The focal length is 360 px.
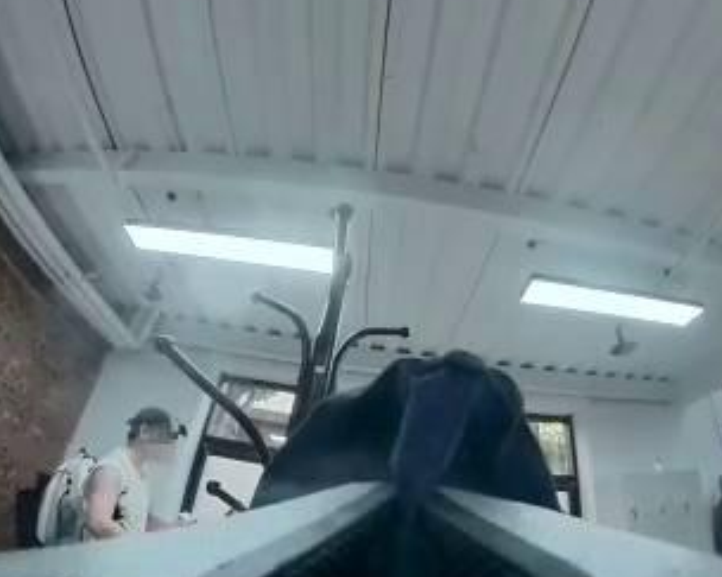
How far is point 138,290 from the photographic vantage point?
121.37 inches

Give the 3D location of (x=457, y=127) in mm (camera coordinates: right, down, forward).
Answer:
(417, -734, 1516)

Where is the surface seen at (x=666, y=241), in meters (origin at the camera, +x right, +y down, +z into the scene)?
(1.677, -0.293, 1.578)

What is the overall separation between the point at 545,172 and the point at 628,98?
0.514m

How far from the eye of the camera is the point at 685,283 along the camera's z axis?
1856 millimetres

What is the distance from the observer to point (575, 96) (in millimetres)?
1262

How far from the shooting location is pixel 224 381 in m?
3.365

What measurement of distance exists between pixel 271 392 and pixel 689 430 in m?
4.347

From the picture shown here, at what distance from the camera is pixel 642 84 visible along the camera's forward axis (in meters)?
1.126

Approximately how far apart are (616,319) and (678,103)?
1.714m

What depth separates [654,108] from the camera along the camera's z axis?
118.1 centimetres

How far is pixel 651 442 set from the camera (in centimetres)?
266.5

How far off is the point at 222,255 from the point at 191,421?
1875mm

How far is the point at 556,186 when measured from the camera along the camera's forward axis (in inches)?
63.93

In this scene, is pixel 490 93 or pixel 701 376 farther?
pixel 701 376

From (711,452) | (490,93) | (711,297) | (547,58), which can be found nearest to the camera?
(547,58)

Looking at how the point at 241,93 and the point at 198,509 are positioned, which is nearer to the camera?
the point at 241,93

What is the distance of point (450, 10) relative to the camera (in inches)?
45.25

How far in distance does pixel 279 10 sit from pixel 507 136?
1.103 meters

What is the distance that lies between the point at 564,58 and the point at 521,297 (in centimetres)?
116.0

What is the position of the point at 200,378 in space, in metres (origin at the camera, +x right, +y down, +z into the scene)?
(-0.192, 0.105, 0.410)

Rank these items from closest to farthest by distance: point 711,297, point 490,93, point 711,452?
point 490,93 < point 711,297 < point 711,452
